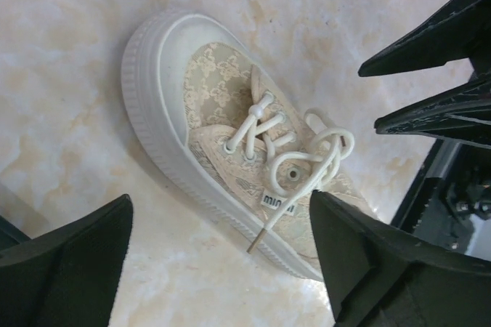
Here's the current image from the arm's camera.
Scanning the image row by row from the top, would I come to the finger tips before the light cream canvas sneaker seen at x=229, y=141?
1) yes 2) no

2

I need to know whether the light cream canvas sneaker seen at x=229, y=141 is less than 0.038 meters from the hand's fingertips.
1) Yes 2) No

2

